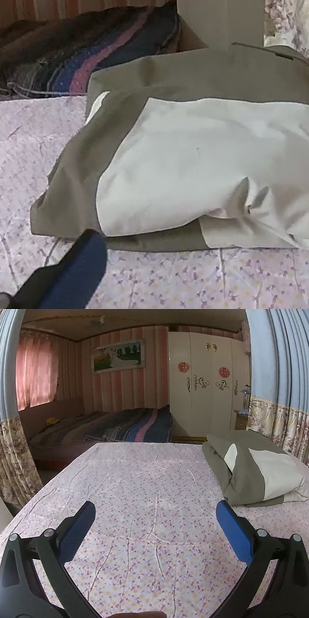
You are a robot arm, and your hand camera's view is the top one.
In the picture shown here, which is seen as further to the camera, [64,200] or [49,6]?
[49,6]

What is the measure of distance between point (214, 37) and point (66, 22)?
1.340 metres

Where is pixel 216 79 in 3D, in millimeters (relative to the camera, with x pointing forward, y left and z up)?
(430, -76, 95)

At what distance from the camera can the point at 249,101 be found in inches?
15.07

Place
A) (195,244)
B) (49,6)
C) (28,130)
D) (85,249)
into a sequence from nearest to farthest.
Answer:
(85,249) < (195,244) < (28,130) < (49,6)

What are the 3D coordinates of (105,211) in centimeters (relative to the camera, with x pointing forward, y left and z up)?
(29.1, 4.3, -4.8)

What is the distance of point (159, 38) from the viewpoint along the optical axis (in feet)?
6.395

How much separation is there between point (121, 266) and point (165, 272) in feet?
0.136

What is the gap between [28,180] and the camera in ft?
1.477

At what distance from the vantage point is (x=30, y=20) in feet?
11.801

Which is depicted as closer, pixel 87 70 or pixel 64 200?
pixel 64 200

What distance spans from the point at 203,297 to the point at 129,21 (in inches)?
103.42

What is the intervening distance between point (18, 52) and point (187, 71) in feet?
6.436

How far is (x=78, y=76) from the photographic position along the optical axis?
1.514 meters

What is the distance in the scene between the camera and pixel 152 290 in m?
0.277

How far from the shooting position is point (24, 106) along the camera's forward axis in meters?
0.693

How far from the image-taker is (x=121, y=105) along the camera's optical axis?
1.236ft

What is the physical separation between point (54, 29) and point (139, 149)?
8.898 ft

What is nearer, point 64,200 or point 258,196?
point 258,196

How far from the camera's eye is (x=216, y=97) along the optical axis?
0.393 m

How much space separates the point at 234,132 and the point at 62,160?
169mm

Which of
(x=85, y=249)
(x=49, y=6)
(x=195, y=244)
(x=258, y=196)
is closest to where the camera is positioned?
(x=85, y=249)

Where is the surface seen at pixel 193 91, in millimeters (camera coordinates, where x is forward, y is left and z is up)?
(410, -46, 75)
